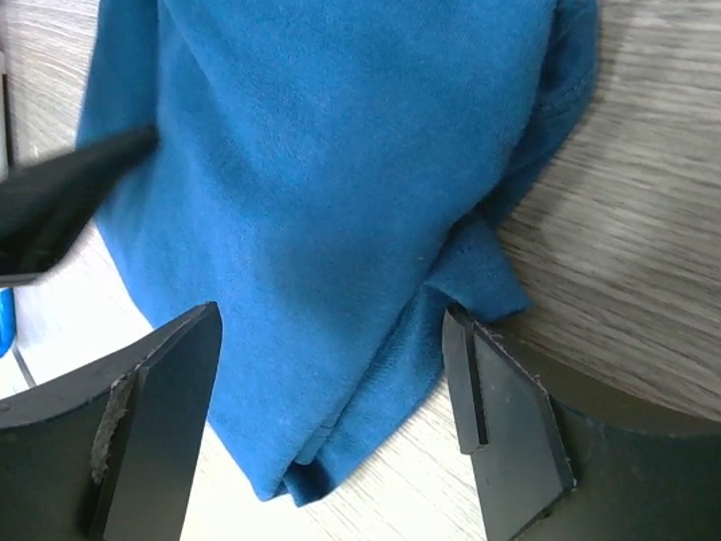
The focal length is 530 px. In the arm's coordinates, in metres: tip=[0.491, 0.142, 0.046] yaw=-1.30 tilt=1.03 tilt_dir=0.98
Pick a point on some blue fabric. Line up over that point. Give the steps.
Blue fabric: pixel (359, 101)
Where the gripper would land: (340, 316)
Gap right in the image: about 0.011 m
Gap up in the image: about 0.058 m
Image right, in the arm's axes = (cos(yaw), sin(yaw)) = (cos(-1.30), sin(-1.30)) = (0.267, -0.964)
Image up, in the arm's axes = (-sin(yaw), cos(yaw)) = (0.964, 0.267)
Move = gap right * image right + gap up * image up = 0.011 * (0.267, -0.964) + 0.058 * (0.964, 0.267) = (0.059, 0.005) m
Target = tip + move = (0.491, 0.142) + (0.059, 0.005) = (0.550, 0.147) m
Distance to move = sqrt(0.059^2 + 0.005^2) = 0.059 m
Lined up to begin with (within 0.02 m)? 0.059 >= 0.02, so no
